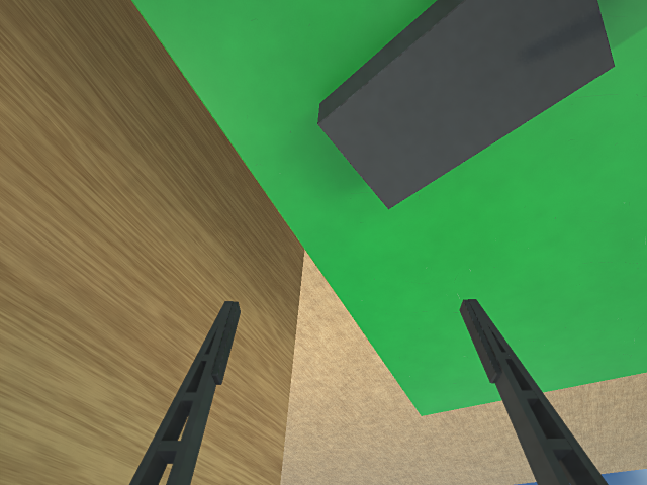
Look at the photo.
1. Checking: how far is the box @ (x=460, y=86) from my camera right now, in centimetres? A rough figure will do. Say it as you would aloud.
Twenty-two centimetres
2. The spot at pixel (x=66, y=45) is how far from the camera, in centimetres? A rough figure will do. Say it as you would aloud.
Fifty-eight centimetres
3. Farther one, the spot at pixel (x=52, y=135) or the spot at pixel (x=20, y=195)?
The spot at pixel (x=52, y=135)
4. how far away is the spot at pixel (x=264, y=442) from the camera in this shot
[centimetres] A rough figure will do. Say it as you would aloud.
Sixty-eight centimetres
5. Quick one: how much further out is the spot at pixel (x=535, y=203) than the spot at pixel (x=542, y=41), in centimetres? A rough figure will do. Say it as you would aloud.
Fourteen centimetres
